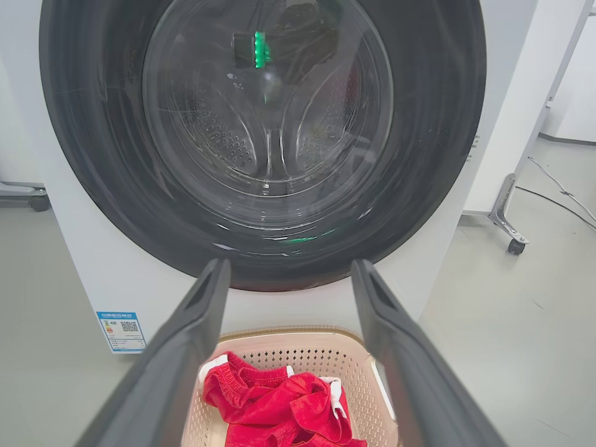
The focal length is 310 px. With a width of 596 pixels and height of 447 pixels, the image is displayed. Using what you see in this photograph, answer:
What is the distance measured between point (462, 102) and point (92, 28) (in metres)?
0.379

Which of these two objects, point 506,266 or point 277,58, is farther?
point 506,266

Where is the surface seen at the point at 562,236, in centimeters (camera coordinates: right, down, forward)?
(101.6, 5.2, 113.9)

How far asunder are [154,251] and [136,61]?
0.229m

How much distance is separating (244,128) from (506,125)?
93.4 cm

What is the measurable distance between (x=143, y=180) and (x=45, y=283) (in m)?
0.576

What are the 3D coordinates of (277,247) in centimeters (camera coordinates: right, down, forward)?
(-2.8, 3.6, 42.3)

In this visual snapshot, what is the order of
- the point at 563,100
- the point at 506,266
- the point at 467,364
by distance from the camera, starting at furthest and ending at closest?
the point at 563,100, the point at 506,266, the point at 467,364

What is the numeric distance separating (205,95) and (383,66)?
216 mm

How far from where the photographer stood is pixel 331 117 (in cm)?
38.7

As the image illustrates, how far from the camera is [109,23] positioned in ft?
0.915

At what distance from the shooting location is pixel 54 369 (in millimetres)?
533

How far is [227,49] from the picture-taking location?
34.2 cm

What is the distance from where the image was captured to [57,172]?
37.3 centimetres

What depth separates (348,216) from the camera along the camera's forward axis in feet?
1.352

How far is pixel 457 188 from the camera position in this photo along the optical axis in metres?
0.418

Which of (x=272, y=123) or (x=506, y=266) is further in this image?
(x=506, y=266)

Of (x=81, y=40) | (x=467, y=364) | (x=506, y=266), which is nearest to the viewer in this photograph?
(x=81, y=40)

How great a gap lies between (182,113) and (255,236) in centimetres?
18.6

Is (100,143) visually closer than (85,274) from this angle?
Yes

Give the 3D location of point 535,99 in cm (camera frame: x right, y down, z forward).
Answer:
(72.9, -38.0, 90.5)

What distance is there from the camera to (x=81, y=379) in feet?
1.715

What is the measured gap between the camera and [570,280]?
2.961 ft
